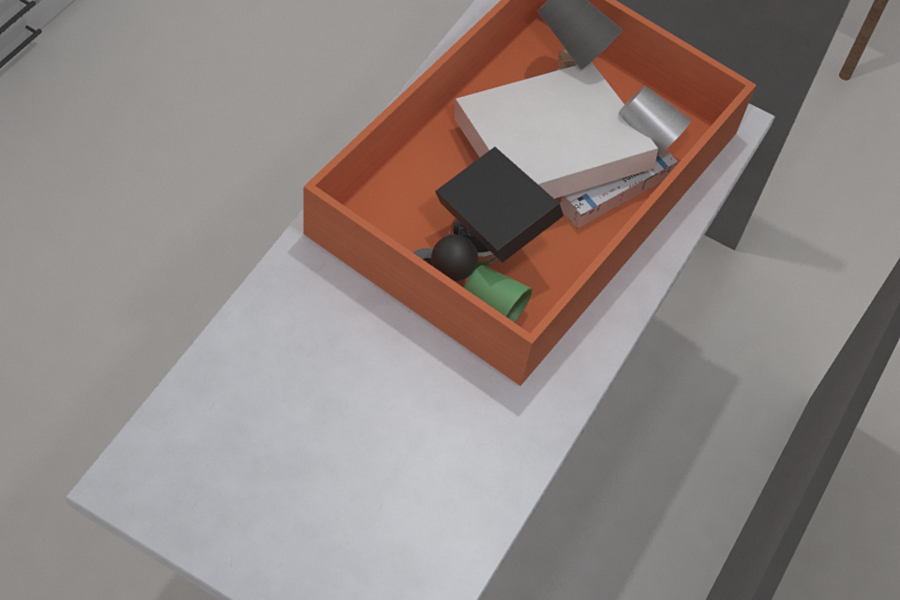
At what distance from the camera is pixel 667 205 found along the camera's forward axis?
2175 millimetres

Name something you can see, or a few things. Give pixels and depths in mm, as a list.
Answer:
- cup (499, 292): 2031 mm

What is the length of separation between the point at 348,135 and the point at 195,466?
4.397 ft

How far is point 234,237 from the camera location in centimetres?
296.6

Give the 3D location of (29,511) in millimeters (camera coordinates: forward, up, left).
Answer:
(2615, -384, 763)

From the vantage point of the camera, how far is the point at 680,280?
9.865 feet

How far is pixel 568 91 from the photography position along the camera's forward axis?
7.333 ft

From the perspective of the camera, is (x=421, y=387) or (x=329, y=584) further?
(x=421, y=387)

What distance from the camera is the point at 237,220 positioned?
2.989 m

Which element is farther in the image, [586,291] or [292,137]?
[292,137]

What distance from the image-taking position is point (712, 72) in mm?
2239

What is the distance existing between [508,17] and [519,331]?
23.99 inches

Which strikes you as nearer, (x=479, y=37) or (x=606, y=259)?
(x=606, y=259)

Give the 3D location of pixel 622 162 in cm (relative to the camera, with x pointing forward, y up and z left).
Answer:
(214.8, 20.5, -25.8)

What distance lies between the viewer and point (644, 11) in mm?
2686

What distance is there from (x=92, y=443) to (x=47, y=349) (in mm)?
228

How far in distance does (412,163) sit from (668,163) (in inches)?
15.59

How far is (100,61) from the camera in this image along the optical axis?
3180mm
